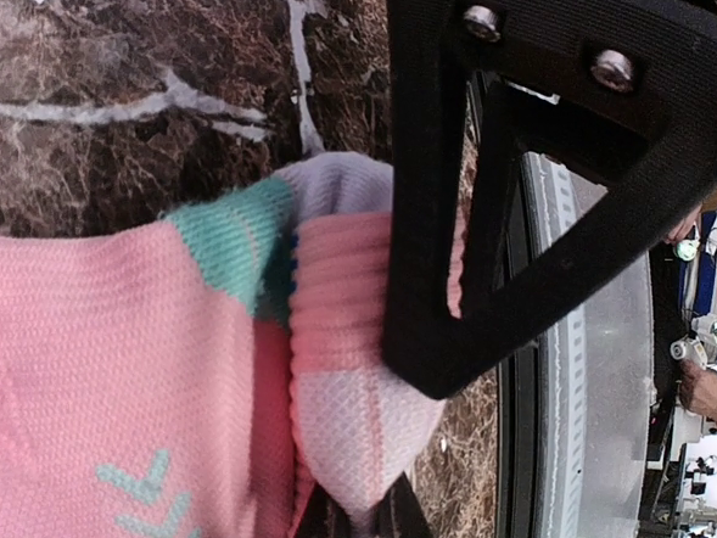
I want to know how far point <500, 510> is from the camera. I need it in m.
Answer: 0.172 m.
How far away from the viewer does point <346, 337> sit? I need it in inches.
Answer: 3.0 in.
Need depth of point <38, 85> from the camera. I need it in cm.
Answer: 6.4 cm.
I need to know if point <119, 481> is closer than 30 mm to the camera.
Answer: No.
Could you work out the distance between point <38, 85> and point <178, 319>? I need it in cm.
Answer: 6.0 cm.
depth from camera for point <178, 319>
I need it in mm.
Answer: 62 mm.
